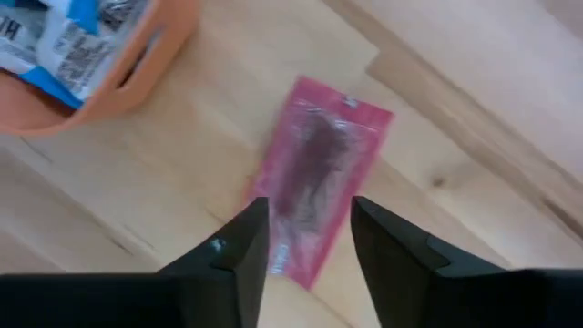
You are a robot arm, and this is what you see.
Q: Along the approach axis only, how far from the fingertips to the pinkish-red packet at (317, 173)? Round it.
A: 6 cm
